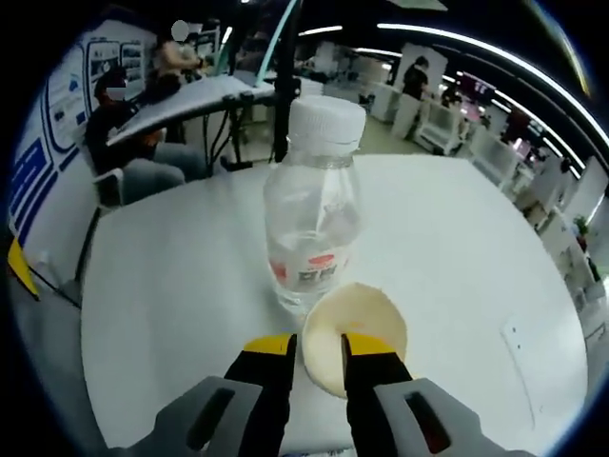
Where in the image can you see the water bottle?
(314, 228)

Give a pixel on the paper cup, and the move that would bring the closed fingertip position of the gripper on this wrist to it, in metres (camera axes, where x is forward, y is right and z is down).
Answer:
(328, 328), offset (-0.015, -0.002, -0.001)

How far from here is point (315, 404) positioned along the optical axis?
136 mm

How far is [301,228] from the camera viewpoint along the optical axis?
9.6 cm

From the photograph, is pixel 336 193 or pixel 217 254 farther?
pixel 217 254

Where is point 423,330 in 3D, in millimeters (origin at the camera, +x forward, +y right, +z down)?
(190, 126, 106)

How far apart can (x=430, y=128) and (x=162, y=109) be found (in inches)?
110.14

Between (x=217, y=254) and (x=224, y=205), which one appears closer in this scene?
(x=217, y=254)

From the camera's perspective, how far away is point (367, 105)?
313.3 cm

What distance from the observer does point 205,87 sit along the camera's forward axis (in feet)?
0.94

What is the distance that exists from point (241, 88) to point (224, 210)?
19.1cm

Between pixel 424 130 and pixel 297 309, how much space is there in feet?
9.28

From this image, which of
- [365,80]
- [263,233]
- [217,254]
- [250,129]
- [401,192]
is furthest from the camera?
[365,80]

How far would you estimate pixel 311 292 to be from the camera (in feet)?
0.46

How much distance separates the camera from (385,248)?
0.26 m

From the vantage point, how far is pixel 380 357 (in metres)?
0.08

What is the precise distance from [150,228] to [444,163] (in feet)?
2.55

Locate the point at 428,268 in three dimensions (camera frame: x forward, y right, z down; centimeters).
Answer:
(25.0, 16.1, 4.1)

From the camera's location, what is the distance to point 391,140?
8.932ft
